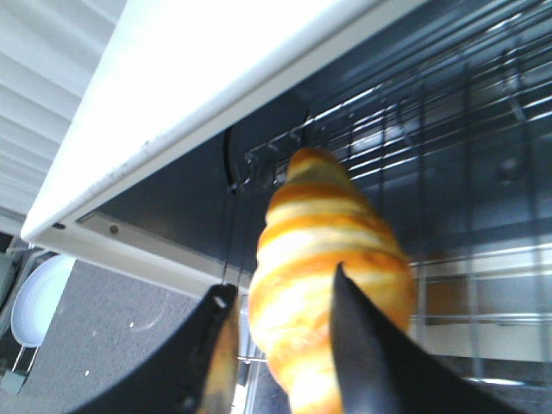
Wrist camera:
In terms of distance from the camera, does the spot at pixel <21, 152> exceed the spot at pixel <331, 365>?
yep
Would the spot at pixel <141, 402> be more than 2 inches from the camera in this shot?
yep
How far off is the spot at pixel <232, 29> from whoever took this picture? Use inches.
approx. 4.1 inches
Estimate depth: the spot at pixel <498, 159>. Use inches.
approx. 9.3 inches
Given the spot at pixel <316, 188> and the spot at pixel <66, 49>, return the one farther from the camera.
the spot at pixel <66, 49>
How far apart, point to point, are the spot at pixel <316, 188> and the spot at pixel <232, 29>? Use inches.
approx. 4.2 inches
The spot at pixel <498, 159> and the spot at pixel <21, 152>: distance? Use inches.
approx. 41.6 inches
